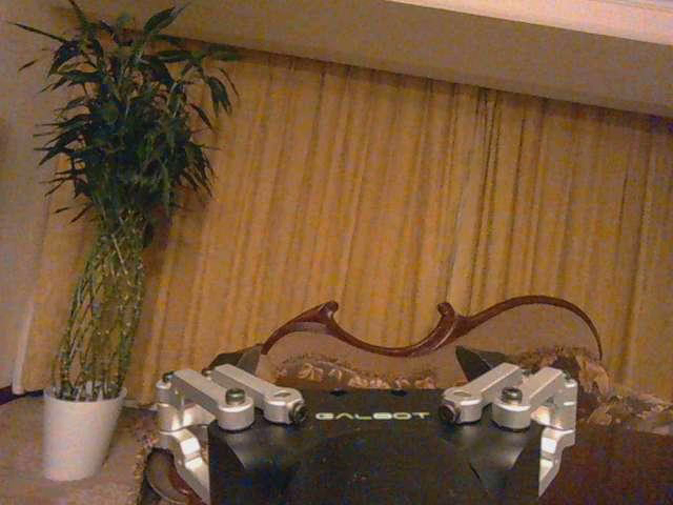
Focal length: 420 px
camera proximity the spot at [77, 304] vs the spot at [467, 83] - The spot at [77, 304].
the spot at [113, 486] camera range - 1.7 metres.
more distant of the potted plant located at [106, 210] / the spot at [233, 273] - The spot at [233, 273].
